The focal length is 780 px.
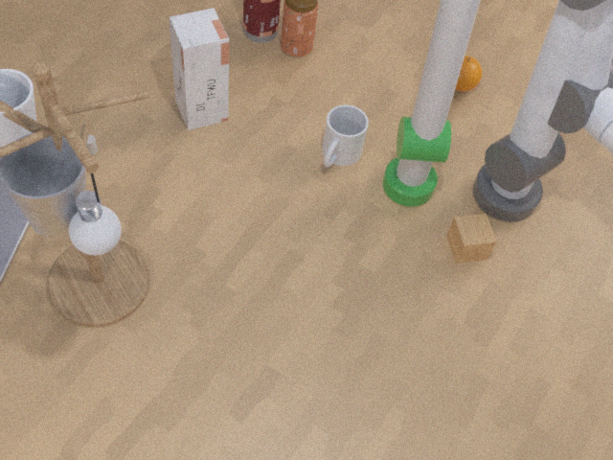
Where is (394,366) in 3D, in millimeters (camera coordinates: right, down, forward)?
(126, 196, 1118)

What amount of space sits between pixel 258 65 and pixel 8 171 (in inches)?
26.02

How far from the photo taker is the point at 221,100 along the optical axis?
1.294m

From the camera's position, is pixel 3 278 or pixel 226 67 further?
pixel 226 67

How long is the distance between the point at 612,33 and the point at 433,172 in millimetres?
374

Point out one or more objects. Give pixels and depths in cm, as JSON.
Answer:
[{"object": "bulb", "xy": [94, 225], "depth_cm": 85.5}, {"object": "box", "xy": [200, 67], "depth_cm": 121.4}, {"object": "mug", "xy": [341, 144], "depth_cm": 126.6}, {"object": "block", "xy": [470, 238], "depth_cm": 118.8}]

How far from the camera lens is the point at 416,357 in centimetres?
112.9

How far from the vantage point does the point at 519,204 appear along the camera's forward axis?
1.255 m

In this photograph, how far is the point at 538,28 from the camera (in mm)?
1545

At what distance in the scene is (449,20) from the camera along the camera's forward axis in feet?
3.340

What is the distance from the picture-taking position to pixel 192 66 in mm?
1205

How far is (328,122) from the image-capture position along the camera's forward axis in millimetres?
1262

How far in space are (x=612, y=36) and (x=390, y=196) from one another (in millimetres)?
425

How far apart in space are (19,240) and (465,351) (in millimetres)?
683

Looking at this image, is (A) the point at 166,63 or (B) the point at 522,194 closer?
(B) the point at 522,194

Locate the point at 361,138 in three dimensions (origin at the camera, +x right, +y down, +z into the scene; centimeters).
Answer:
(9.0, -14.9, 126.7)

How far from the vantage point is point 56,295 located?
1.118 meters

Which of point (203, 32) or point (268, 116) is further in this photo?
point (268, 116)
